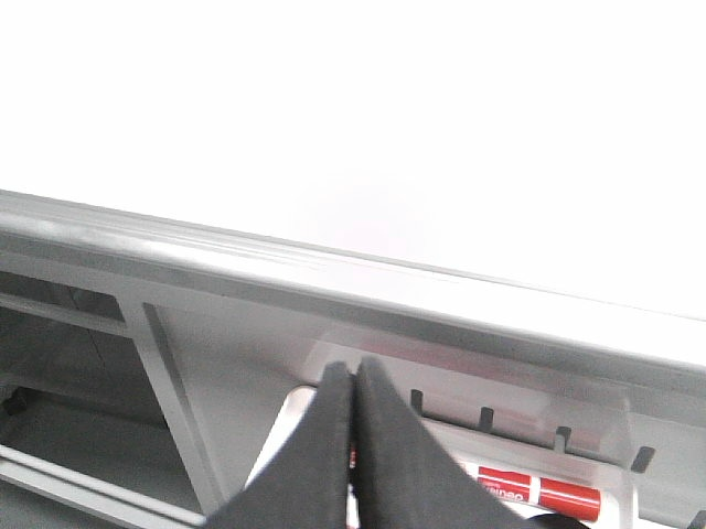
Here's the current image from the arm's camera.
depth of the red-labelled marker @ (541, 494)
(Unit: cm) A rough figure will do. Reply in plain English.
Somewhere near 27 cm.
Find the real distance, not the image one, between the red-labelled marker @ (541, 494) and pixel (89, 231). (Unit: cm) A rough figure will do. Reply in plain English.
Best guess: 25 cm.
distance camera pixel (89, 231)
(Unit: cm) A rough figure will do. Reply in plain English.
Approximately 24 cm.
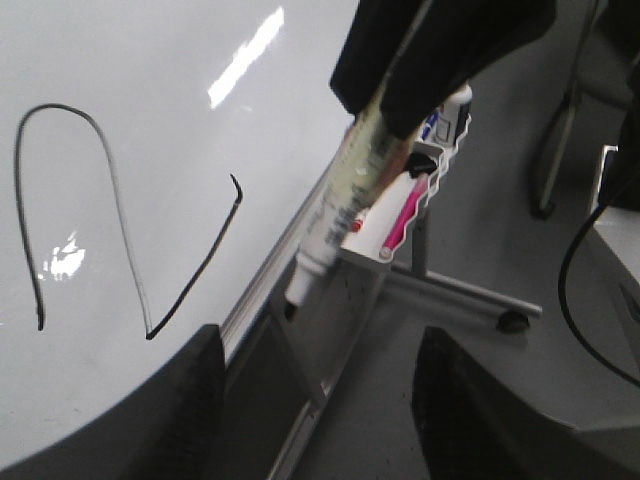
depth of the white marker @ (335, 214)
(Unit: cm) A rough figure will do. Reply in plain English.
Somewhere near 18 cm.
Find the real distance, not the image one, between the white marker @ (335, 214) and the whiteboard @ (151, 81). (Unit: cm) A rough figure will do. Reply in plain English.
Best guess: 23 cm.
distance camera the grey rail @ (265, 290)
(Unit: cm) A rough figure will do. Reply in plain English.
Approximately 37 cm.
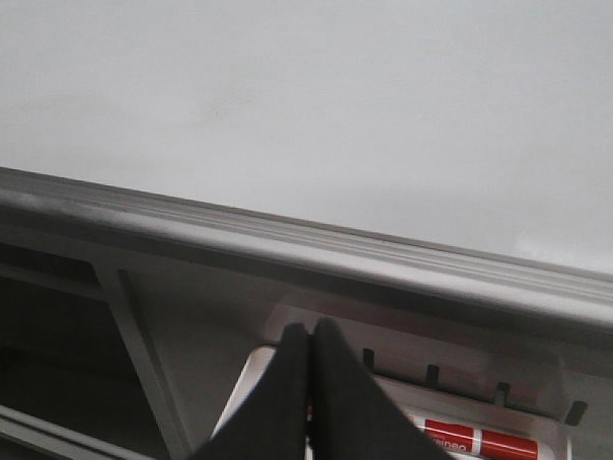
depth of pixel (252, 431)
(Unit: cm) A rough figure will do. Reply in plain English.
Somewhere near 7 cm.
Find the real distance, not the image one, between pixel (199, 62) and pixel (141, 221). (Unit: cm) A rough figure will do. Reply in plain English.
Best guess: 8 cm.
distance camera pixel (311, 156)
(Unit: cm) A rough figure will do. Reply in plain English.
Approximately 21 cm.
